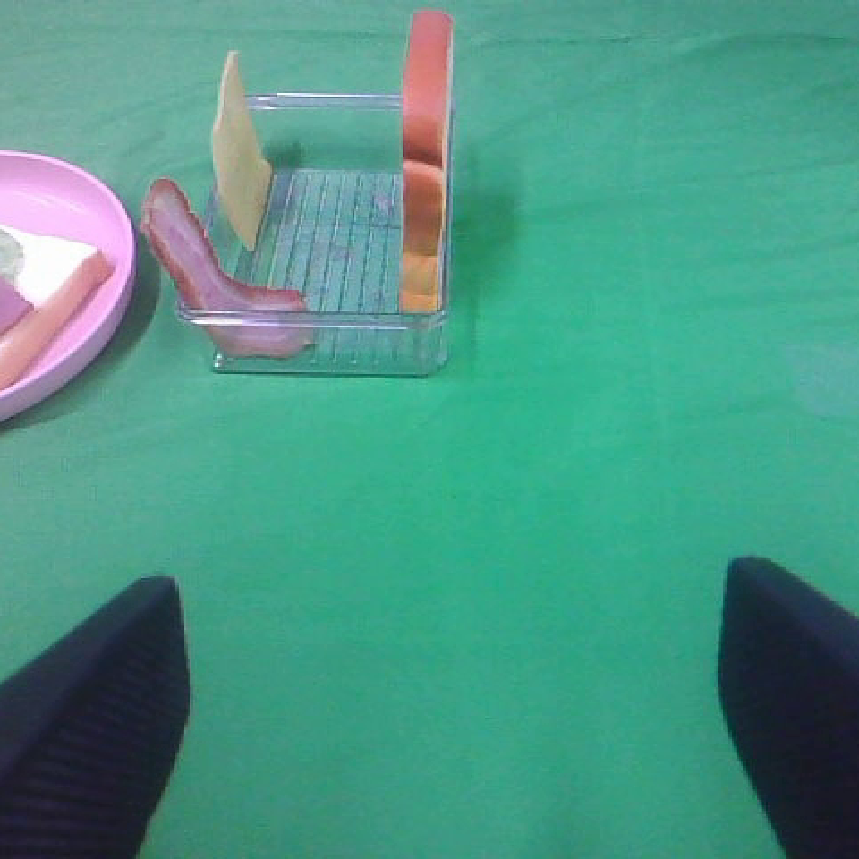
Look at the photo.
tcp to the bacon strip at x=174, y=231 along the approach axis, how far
13.2 inches
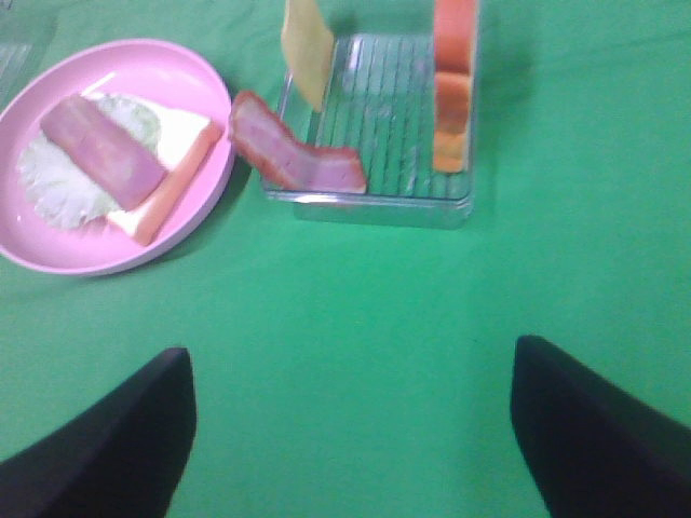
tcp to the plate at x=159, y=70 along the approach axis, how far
15.0 inches
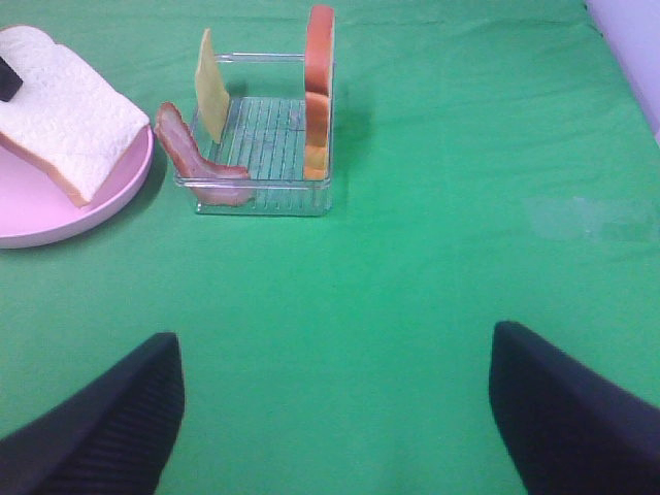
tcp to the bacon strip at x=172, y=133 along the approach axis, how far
13.1 inches
